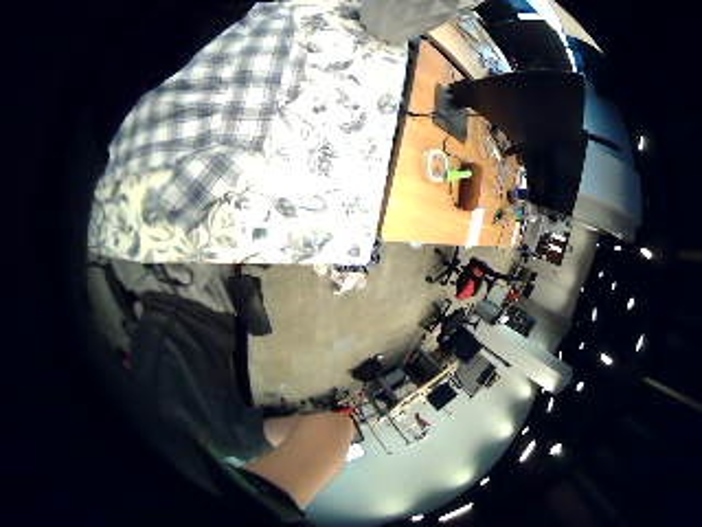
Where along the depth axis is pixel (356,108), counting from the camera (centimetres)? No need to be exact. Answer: 27 cm
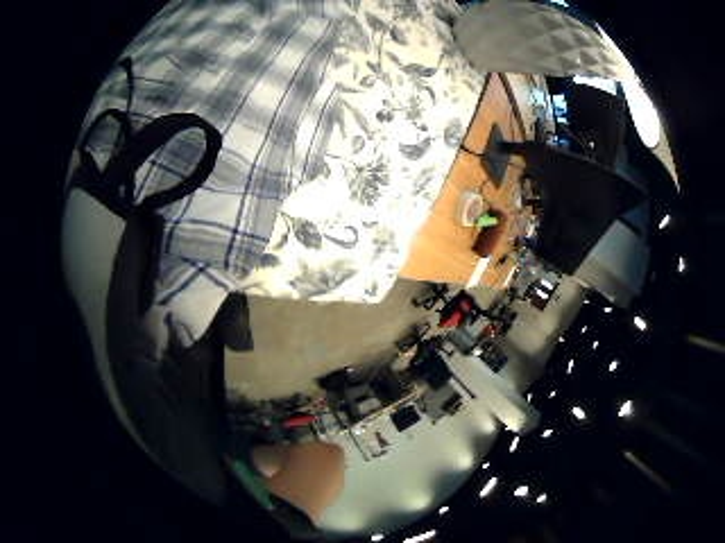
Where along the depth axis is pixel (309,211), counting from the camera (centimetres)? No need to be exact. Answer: 18 cm
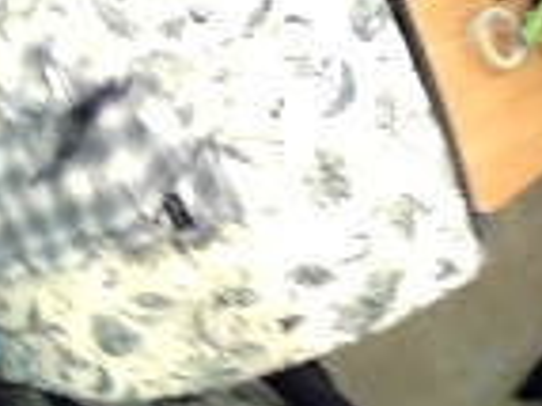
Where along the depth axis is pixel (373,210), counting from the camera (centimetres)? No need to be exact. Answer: 35 cm
